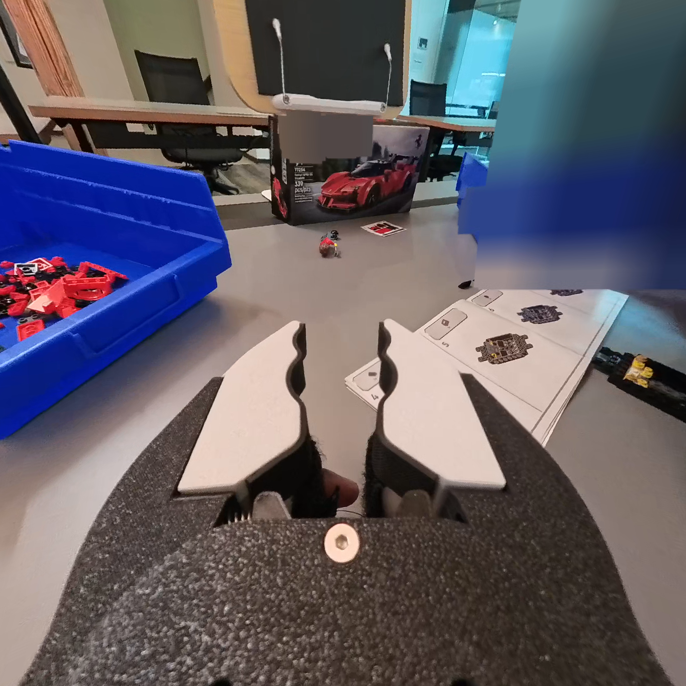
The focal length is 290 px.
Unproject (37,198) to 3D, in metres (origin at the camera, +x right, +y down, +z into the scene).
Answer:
(-0.341, -0.161, 0.322)

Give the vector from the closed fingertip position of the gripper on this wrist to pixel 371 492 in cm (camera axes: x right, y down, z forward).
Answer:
(1.6, 9.3, 1.9)

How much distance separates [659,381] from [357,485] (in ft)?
0.92

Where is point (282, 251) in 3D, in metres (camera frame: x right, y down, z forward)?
(-0.084, -0.128, 0.403)

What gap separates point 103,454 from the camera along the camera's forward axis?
0.554 feet

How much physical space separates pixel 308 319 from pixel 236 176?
4.05 metres

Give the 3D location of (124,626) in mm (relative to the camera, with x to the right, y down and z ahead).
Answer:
(-31, 41, 41)

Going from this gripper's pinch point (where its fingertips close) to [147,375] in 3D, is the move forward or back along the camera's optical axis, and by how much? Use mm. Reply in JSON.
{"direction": "forward", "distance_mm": 73}

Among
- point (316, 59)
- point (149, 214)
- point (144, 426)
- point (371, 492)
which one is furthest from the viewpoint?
point (316, 59)

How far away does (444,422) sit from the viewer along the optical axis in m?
0.08

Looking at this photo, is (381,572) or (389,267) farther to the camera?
(389,267)

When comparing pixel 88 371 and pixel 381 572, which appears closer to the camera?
pixel 381 572

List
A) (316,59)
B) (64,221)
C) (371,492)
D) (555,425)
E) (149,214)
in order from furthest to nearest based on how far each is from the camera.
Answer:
(316,59) → (64,221) → (149,214) → (555,425) → (371,492)

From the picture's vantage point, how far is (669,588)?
14.0 cm

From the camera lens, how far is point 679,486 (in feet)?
0.59

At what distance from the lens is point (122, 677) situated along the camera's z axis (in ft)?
0.12

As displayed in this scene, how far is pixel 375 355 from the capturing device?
0.25 metres

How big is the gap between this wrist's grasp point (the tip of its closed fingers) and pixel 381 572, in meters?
0.11

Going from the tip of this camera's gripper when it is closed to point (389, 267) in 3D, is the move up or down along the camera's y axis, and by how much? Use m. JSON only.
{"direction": "up", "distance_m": 0.094}

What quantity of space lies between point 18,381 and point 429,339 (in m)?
0.28

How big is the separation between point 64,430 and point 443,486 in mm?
228

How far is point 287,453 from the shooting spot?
0.227 feet

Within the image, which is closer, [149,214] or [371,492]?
[371,492]

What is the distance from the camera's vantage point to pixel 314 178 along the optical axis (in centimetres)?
44.9

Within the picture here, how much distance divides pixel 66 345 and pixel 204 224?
0.15m

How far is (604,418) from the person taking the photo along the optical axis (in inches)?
8.56

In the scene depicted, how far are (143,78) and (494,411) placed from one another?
3.23 metres
